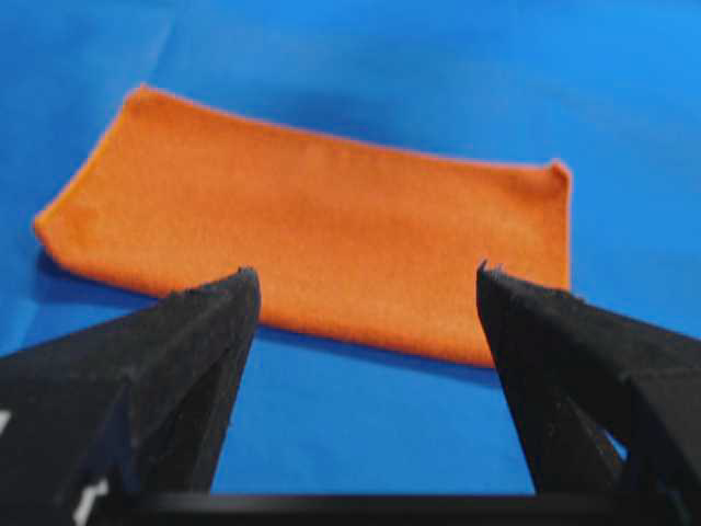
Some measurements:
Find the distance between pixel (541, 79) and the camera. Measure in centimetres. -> approximately 54.5 centimetres
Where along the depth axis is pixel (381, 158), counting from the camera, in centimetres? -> approximately 46.4 centimetres
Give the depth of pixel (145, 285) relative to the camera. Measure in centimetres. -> approximately 38.4 centimetres
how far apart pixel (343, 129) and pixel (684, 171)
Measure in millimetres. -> approximately 244 millimetres
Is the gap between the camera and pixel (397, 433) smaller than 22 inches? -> yes
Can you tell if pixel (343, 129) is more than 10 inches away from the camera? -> yes
